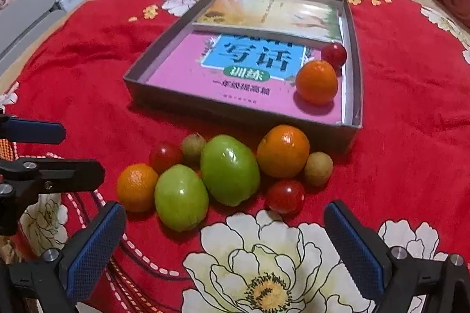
**Approaching the red cherry tomato located at (285, 195) to sweep it apart from the pink paperback book: come at it from the right or left, in camera terms?**
Left.

**If the arm drove the camera straight at either of the pink paperback book or the red cherry tomato located at (285, 195) at the same speed, which would leave less time to stop before impact?**
The red cherry tomato.

**To slide the red cherry tomato located at (285, 195) away from the pink paperback book, which way do I push it, right or left, from the camera's view?**
Right.

**If an ultrasonic sensor beside the lens pinged both, which echo would return first: the red cherry tomato located at (285, 195) or the pink paperback book?**
The red cherry tomato.

